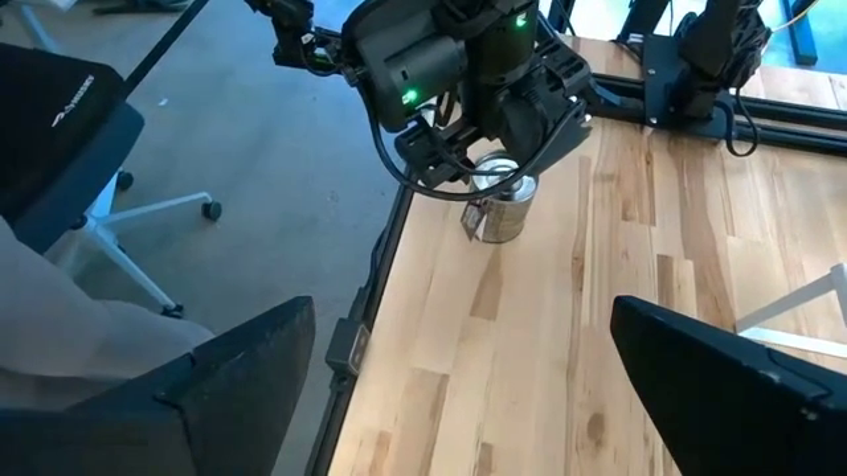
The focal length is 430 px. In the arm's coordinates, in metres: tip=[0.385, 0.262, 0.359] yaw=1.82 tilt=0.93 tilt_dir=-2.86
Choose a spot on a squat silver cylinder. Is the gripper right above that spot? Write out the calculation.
Squat silver cylinder: pixel (504, 209)
Where the gripper would land: (461, 458)
Gap right in the image ≈ 0.057 m
Gap up in the image ≈ 0.243 m
Image right, in the arm's axes = (cos(yaw), sin(yaw)) = (cos(1.82), sin(1.82)) = (-0.247, 0.969)
Image up, in the arm's axes = (-sin(yaw), cos(yaw)) = (-0.969, -0.247)
Move = gap right * image right + gap up * image up = 0.057 * (-0.247, 0.969) + 0.243 * (-0.969, -0.247) = (-0.250, -0.005) m
New position = tip + move = (0.385, 0.262) + (-0.250, -0.005) = (0.135, 0.257) m
Distance to move = sqrt((-0.250)^2 + (-0.005)^2) = 0.250 m
Lined up (within 0.02 m)? 0.250 >= 0.02, so no
